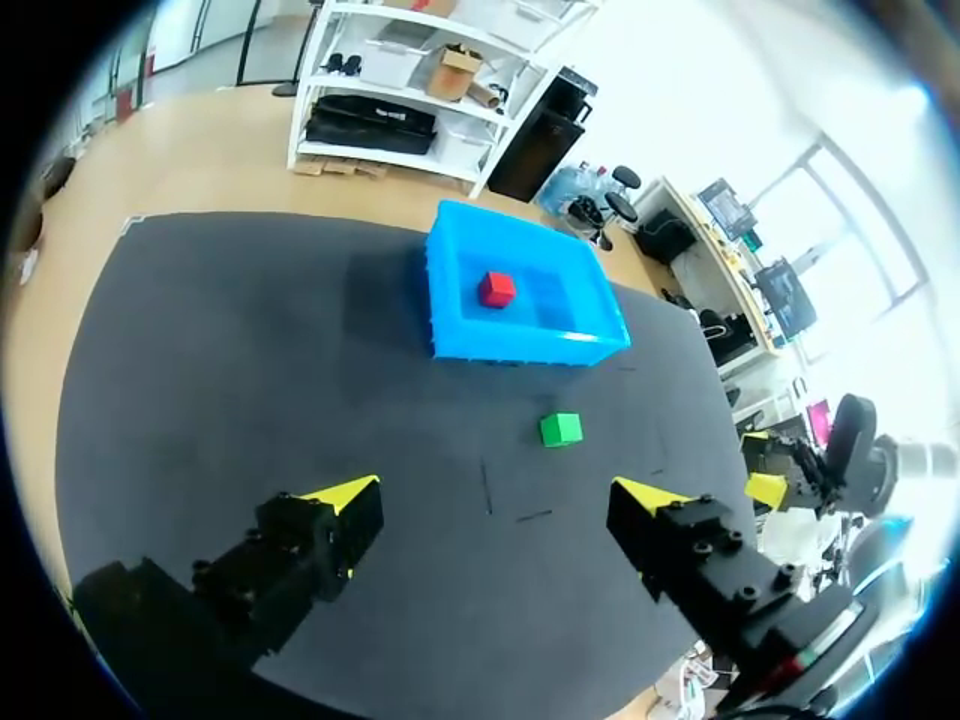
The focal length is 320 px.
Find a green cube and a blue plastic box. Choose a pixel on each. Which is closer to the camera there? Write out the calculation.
Green cube: pixel (561, 428), depth ≈ 30.3 cm
Blue plastic box: pixel (561, 321), depth ≈ 41.4 cm
Comparison: 30.3 < 41.4
Closer: green cube
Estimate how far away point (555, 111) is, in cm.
137.7
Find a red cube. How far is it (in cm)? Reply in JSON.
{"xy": [498, 291], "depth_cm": 33.9}
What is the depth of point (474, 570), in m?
0.231
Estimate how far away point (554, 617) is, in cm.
23.5
